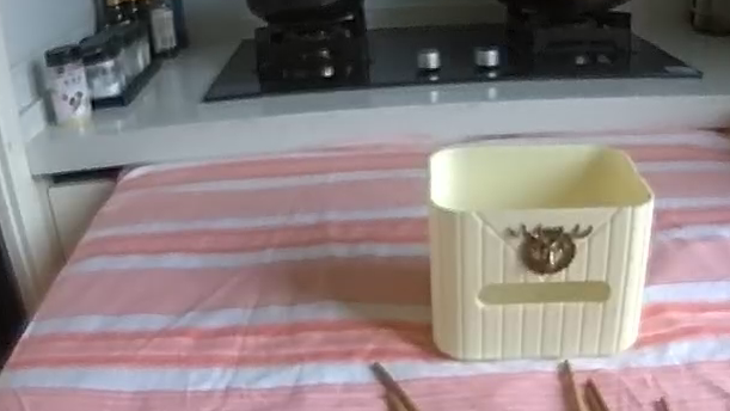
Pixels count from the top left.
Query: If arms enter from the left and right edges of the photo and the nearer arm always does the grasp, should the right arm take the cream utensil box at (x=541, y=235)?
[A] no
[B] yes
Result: B
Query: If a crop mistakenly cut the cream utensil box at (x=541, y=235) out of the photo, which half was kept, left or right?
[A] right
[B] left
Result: B
